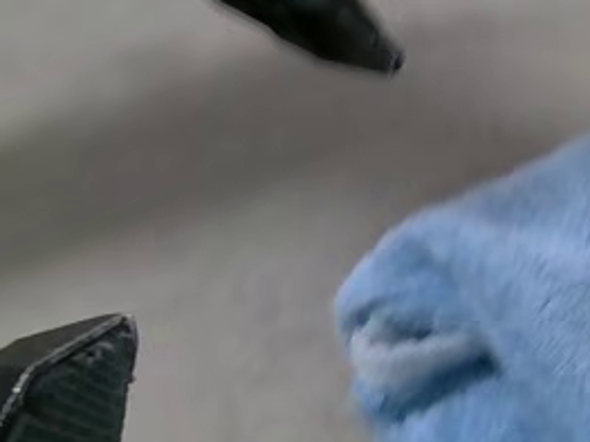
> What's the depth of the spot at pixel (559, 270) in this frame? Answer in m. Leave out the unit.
0.180
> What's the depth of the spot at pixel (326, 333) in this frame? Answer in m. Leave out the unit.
0.216
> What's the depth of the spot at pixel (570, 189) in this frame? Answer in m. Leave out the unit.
0.200
